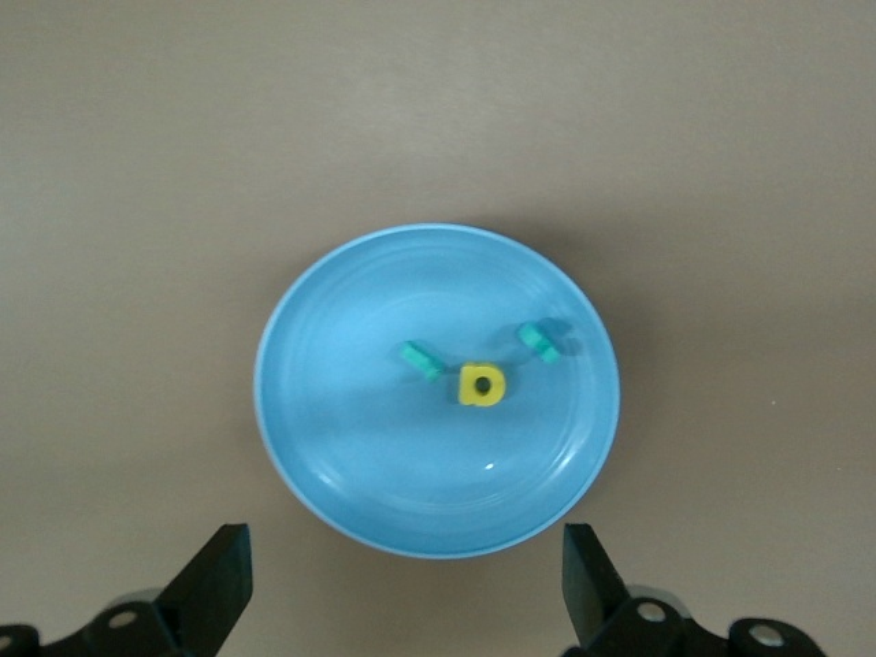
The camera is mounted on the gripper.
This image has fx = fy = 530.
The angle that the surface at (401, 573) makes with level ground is 0°.
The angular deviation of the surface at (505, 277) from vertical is 70°.
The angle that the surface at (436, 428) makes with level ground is 1°.
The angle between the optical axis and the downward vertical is 16°.
